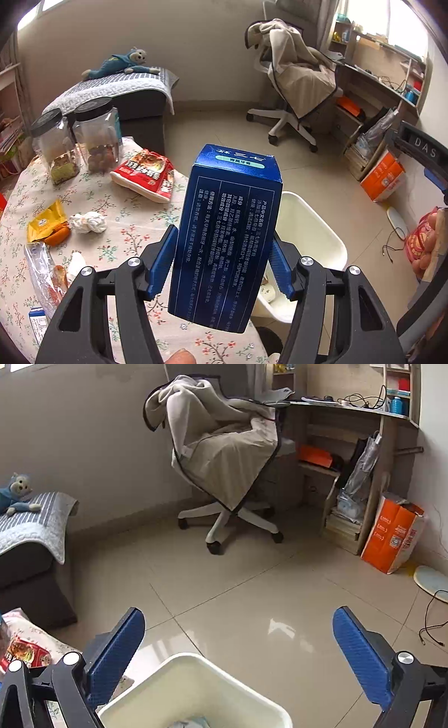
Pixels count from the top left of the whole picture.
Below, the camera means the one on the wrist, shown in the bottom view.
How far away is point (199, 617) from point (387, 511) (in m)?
0.877

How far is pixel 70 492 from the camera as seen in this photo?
1005 mm

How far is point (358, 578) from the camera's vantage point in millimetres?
879

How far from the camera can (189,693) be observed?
0.364 m

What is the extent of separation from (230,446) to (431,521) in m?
1.053

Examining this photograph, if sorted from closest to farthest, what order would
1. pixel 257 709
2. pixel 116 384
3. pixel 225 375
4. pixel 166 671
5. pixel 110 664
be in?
pixel 110 664 → pixel 257 709 → pixel 166 671 → pixel 116 384 → pixel 225 375

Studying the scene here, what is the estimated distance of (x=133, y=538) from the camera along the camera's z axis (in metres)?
1.207

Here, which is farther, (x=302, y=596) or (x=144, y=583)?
(x=144, y=583)

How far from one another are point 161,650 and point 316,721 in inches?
18.97

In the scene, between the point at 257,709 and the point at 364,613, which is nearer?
the point at 257,709

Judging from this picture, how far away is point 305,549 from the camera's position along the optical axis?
3.571 ft

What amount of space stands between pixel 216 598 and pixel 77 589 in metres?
0.602

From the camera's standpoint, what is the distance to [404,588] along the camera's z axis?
30.93 inches

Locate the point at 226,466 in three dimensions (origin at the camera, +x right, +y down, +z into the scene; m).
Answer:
(0.007, -0.283, 0.798)

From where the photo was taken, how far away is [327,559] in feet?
3.312

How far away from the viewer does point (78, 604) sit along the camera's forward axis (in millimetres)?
771

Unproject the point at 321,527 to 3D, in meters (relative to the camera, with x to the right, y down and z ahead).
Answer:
(0.522, -0.099, 1.171)
